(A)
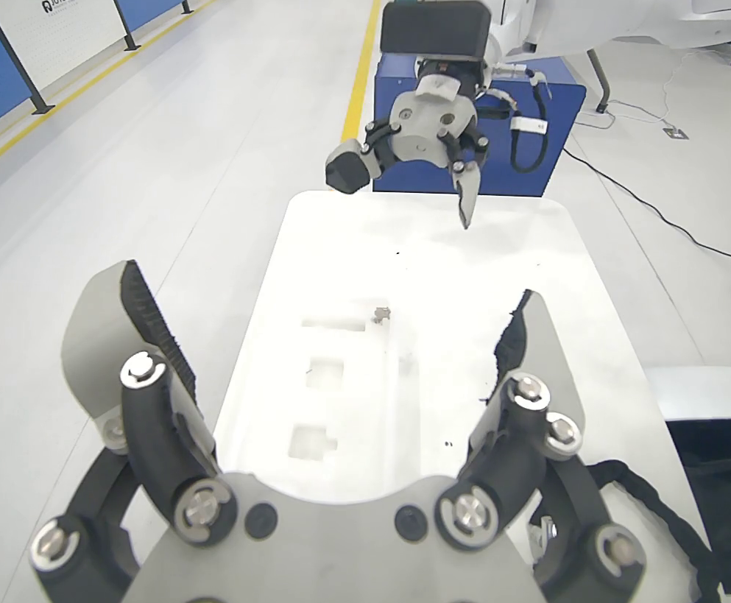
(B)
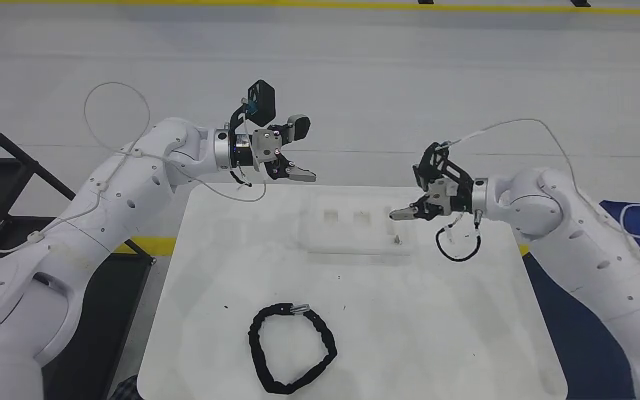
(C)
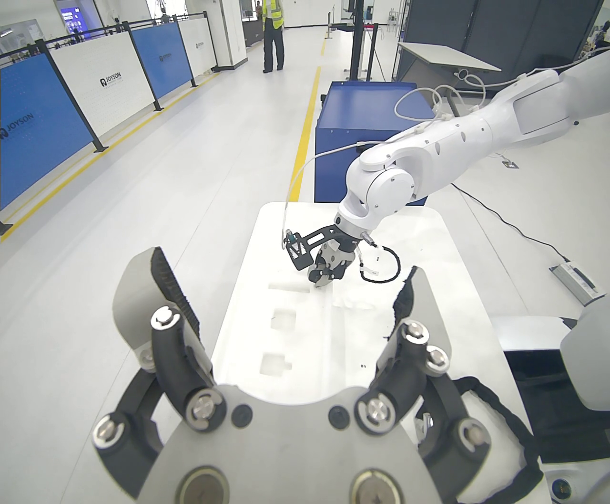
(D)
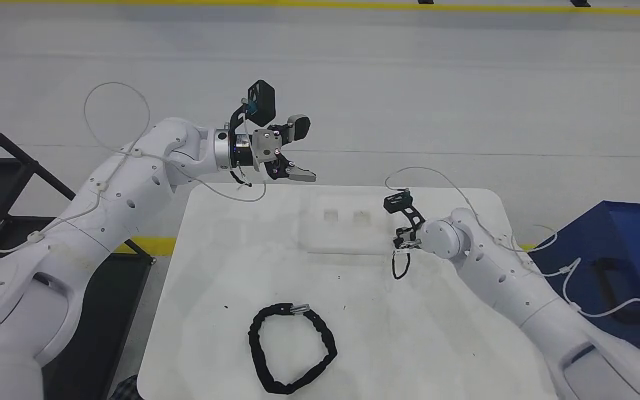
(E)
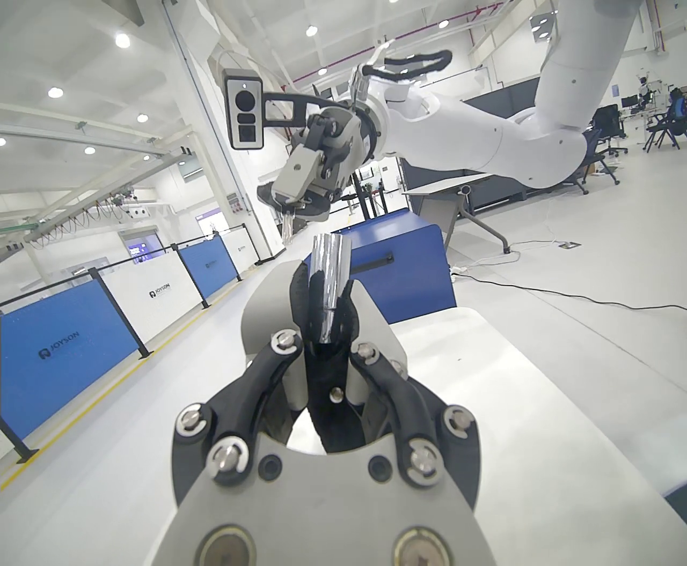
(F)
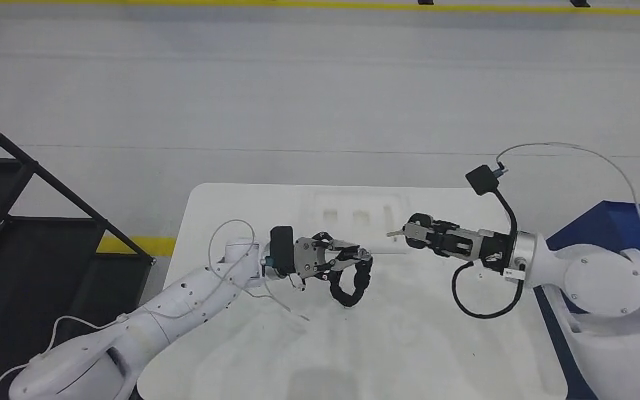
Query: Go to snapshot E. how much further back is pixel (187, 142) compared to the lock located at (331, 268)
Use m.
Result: About 5.104 meters.
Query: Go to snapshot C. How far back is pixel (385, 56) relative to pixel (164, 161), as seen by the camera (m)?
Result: About 1.693 meters.
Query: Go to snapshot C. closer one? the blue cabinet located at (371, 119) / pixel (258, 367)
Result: Pixel (258, 367).
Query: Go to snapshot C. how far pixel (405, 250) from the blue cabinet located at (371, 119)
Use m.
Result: About 0.453 meters.
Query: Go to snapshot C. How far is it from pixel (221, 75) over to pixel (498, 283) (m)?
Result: About 6.115 meters.
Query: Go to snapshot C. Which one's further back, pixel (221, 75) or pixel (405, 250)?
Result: Pixel (221, 75).
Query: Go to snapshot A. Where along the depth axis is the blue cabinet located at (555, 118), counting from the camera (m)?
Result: About 0.691 meters.
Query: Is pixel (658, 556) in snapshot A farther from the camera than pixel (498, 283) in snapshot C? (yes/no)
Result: No.
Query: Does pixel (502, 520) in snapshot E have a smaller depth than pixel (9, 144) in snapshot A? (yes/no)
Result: Yes.
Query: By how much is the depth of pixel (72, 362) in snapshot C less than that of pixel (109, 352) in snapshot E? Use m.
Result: 1.714 meters.
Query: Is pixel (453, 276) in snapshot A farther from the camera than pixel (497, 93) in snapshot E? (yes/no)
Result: No.
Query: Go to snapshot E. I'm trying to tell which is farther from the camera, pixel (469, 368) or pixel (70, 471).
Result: Pixel (70, 471).
